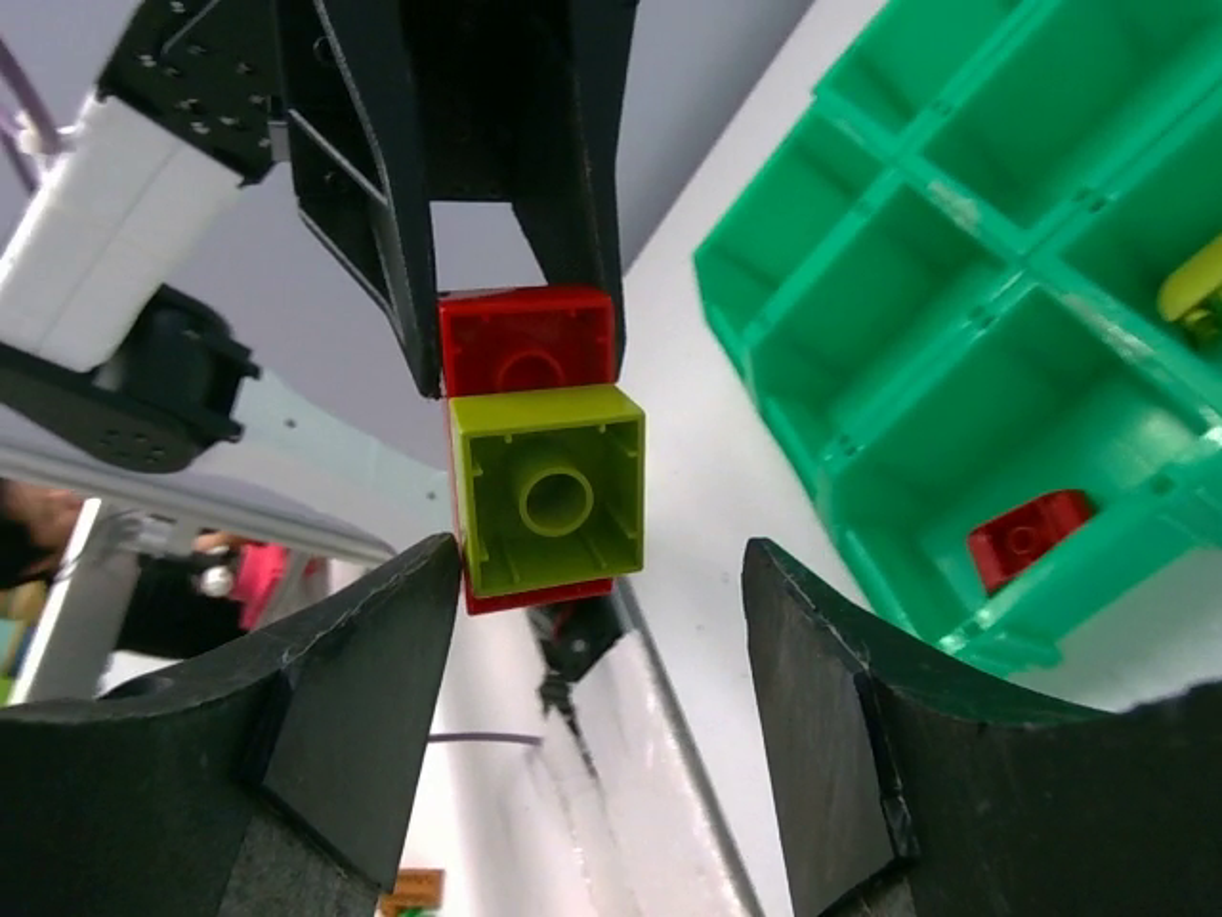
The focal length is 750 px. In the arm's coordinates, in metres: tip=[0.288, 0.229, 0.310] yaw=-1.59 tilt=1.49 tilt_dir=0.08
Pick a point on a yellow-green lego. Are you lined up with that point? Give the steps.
Yellow-green lego: pixel (554, 491)
Where the gripper would land if it went straight down: (599, 547)
Offset right in the picture ≈ 0.009 m (as if seen from straight overhead; perspective puts the point's pixel left of the landing spot)
Offset up in the picture ≈ 0.002 m
Picture right, in the arm's axes = (cos(yaw), sin(yaw)) = (cos(-1.59), sin(-1.59)) = (-0.019, -1.000)
Picture up, in the arm's axes = (-sin(yaw), cos(yaw)) = (1.000, -0.019)
Move = offset right · picture right + offset up · picture up = 0.009 · (-0.019, -1.000) + 0.002 · (1.000, -0.019) = (0.002, -0.009) m
Target = tip + move = (0.288, 0.229) + (0.002, -0.009) = (0.290, 0.220) m
Distance to move = √(0.002² + (-0.009)²) = 0.009 m
Lined up (within 0.02 m)? 0.009 < 0.02, so yes
